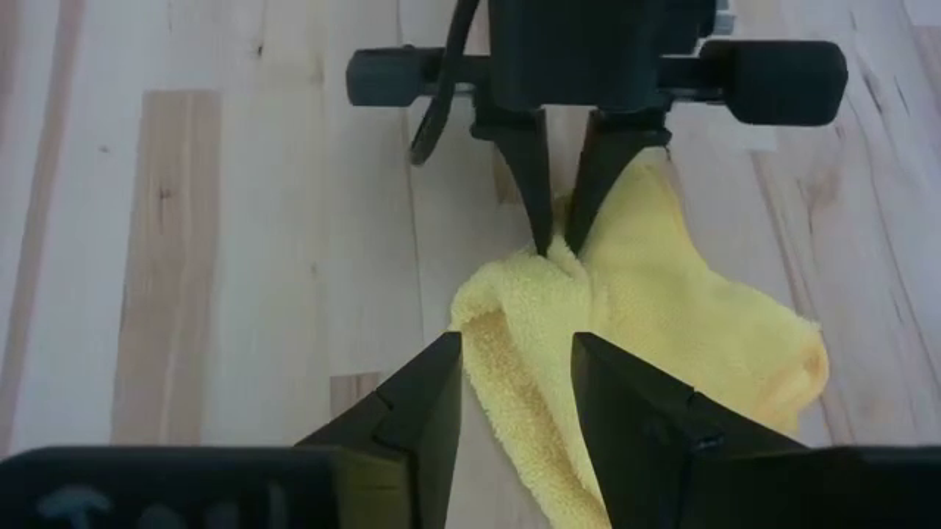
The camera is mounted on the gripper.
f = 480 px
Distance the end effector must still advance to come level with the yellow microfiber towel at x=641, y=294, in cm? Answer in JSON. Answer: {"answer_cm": 11.9}
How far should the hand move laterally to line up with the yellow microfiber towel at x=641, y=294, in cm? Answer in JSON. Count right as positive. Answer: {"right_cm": 7.2}
